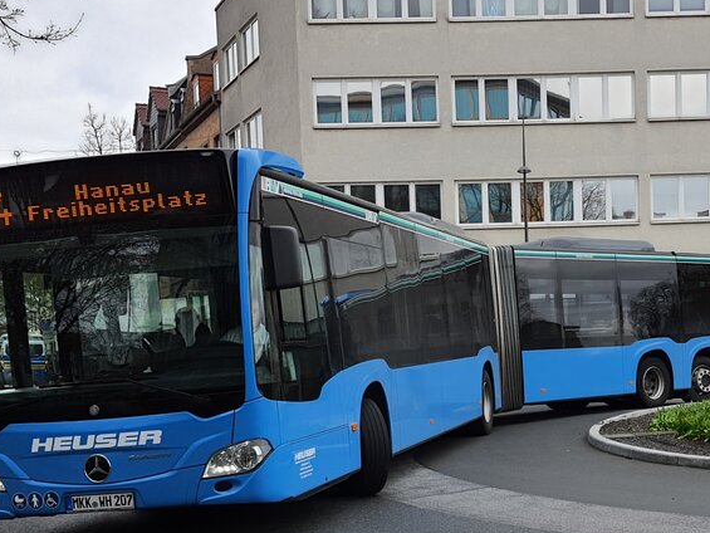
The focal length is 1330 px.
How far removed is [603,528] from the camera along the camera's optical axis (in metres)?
9.69

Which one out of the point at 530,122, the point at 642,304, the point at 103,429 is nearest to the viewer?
the point at 103,429

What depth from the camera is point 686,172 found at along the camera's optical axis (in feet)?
129

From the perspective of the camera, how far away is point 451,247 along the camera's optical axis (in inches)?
645

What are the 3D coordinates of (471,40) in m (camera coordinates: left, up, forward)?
(-3.48, 6.63, 39.92)

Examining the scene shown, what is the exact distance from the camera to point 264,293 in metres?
9.46

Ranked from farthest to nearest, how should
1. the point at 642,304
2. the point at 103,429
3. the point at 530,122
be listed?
1. the point at 530,122
2. the point at 642,304
3. the point at 103,429

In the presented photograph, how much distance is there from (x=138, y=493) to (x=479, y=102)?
1259 inches

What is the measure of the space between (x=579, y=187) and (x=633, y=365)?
17.1 m

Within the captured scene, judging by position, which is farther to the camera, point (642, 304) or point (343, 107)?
point (343, 107)

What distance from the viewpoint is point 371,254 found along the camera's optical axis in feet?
40.7

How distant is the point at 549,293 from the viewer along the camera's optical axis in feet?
71.1

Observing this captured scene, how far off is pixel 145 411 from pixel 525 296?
12798mm

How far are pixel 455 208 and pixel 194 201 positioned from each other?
101 ft

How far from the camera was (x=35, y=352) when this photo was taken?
31.1 feet

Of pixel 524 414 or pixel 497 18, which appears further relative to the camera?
pixel 497 18

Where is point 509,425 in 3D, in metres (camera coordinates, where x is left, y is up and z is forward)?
(-2.40, -2.47, 20.58)

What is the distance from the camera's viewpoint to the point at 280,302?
9.68 metres

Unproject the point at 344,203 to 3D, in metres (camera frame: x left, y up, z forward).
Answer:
(0.08, 0.56, 11.98)

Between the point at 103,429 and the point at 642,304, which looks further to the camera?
the point at 642,304

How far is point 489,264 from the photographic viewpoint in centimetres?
1922

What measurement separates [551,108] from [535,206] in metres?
2.95

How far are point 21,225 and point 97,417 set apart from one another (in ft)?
4.97
